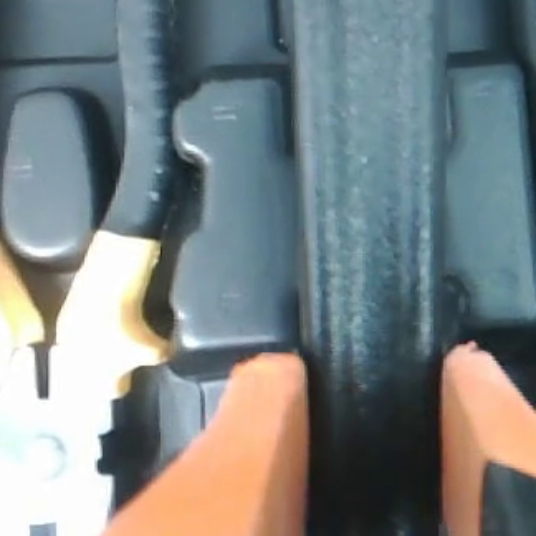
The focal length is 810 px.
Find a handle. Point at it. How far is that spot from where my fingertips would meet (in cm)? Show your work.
Where the fingertips would meet: at (375, 413), depth: about 12.0 cm
Handle: at (368, 151), depth: about 10.2 cm
Ahead = object depth - fingertip depth = 10.2 - 12.0 = -1.8 cm
Right of the fingertips: about -0.1 cm
Down from the fingertips: about -3.8 cm
Distance = sqrt(ahead^2 + right^2 + down^2) = sqrt((-1.8)^2 + (-0.1)^2 + (-3.8)^2) = 4.2 cm
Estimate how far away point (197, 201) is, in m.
0.154
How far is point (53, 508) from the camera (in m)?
0.148
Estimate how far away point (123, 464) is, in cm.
15.1
